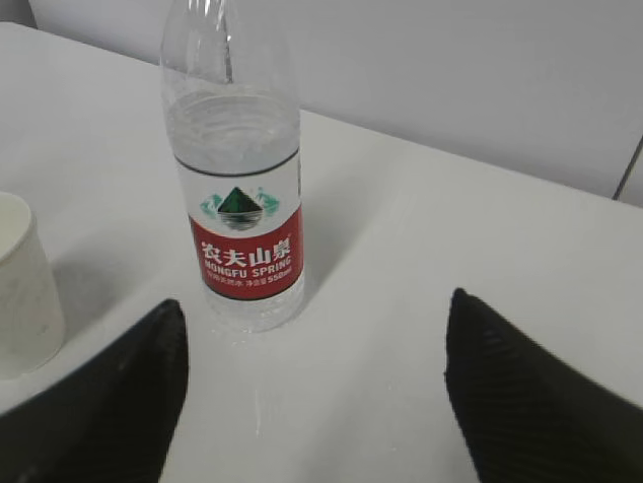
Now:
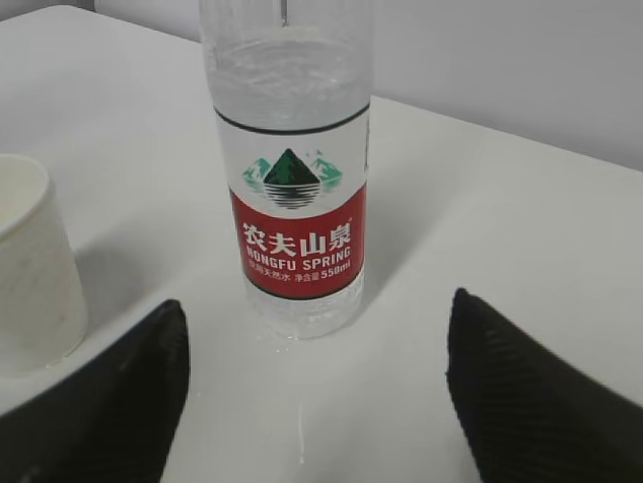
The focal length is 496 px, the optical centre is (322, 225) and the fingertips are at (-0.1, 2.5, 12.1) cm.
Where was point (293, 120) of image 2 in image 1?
[239, 165]
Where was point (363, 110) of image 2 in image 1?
[294, 154]
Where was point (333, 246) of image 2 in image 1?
[276, 256]
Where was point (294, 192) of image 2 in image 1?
[243, 218]
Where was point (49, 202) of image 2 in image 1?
[33, 230]
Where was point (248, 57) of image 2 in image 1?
[200, 113]
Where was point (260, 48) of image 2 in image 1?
[209, 108]
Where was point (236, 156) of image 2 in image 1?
[194, 192]
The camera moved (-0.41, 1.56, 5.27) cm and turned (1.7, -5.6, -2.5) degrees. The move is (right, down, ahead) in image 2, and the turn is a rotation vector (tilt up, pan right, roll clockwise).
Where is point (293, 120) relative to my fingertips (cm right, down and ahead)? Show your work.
Match in image 1: (239, 165)
Lens distortion: small
Without the rotation = (239, 165) rotated by (-1.7, 5.6, 2.5) degrees = (291, 178)
Disparity in y = 178 - 120 = 58 px
Pixels from centre = 178 - 225 = -47 px
Depth = (focal length * move down - pixels from centre * move ahead) / disparity = (496 * 1.56 - (-47) * 5.27) / 58 = (773.76 - (-247.69)) / 58 = 1021.45 / 58 = 17.6 cm
Right of the camera = (x - centre x) * depth / focal length = (293 - 322) * 17.6 / 496 = -1.0 cm
Down from the camera = (y - centre y) * depth / focal length = (120 - 225) * 17.6 / 496 = -3.7 cm
From the fingertips = (right, down, depth) - fingertips = (-1.0, -3.7, 17.6) - (-0.1, 2.5, 12.1) = (-0.9, -6.2, 5.5) cm
Between the fingers? no
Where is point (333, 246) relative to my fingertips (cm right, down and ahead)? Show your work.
Match in image 1: (276, 256)
Lens distortion: small
Without the rotation = (276, 256) rotated by (-1.7, 5.6, 2.5) degrees = (323, 270)
Disparity in y = 270 - 246 = 24 px
Pixels from centre = 270 - 225 = 45 px
Depth = (focal length * move down - pixels from centre * move ahead) / disparity = (496 * 1.56 - 45 * 5.27) / 24 = (773.76 - 237.15) / 24 = 536.61 / 24 = 22.4 cm
Right of the camera = (x - centre x) * depth / focal length = (333 - 322) * 22.4 / 496 = 0.5 cm
Down from the camera = (y - centre y) * depth / focal length = (246 - 225) * 22.4 / 496 = 0.9 cm
From the fingertips = (right, down, depth) - fingertips = (0.5, 0.9, 22.4) - (-0.1, 2.5, 12.1) = (0.6, -1.6, 10.3) cm
Between the fingers? no
